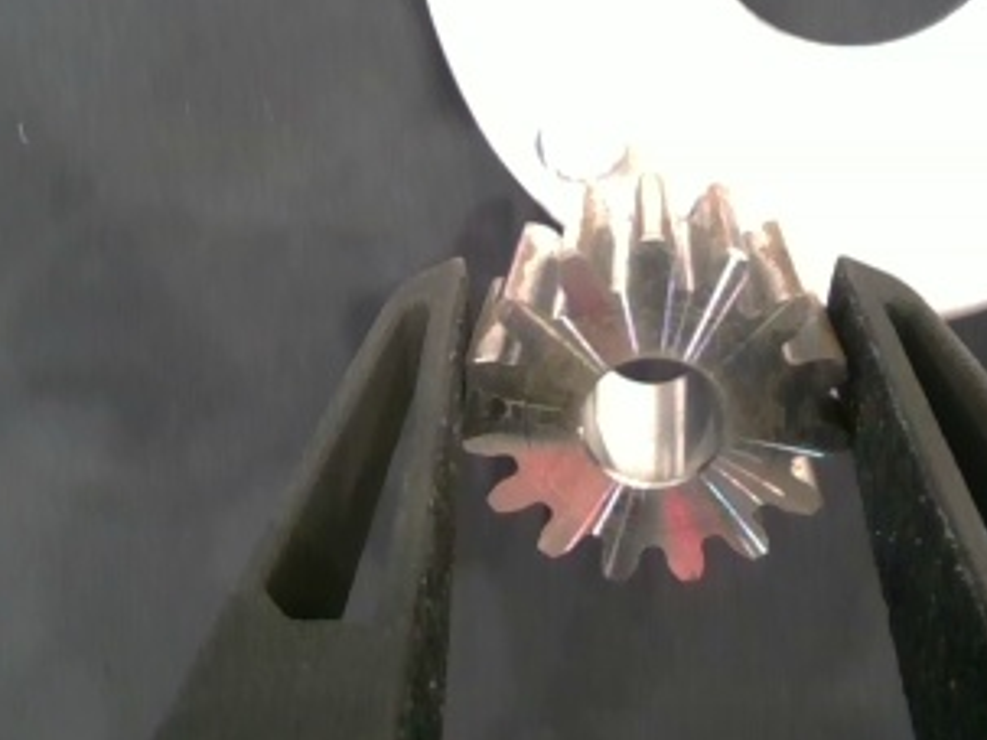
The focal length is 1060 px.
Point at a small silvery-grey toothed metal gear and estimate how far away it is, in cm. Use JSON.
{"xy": [653, 353], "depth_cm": 10.9}
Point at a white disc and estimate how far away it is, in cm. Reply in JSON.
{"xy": [959, 151], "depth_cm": 16.7}
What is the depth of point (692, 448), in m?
0.12
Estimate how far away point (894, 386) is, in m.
0.10
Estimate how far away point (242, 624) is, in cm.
7.5
